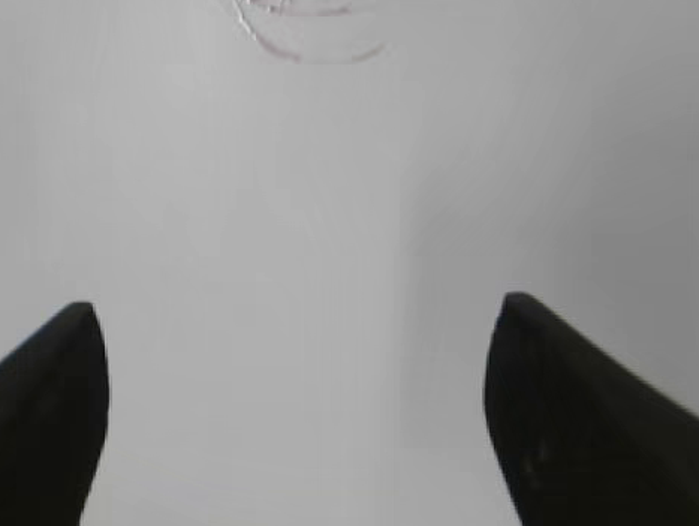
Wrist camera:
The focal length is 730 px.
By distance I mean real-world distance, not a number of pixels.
| the spot at pixel (478, 450) to the spot at pixel (518, 450) straight line | 10 inches |
| the spot at pixel (358, 264) to the spot at pixel (54, 432) straight line | 9 inches |
| the spot at pixel (571, 495) to the spot at pixel (139, 466) straight line | 12 inches |
| closest to lens, the spot at pixel (518, 450) or the spot at pixel (139, 466) | the spot at pixel (518, 450) |
| measured depth of the spot at pixel (358, 264) | 13 inches |
| the spot at pixel (54, 432) camera range | 4 inches |
| the spot at pixel (672, 319) distance from viewpoint | 13 inches |
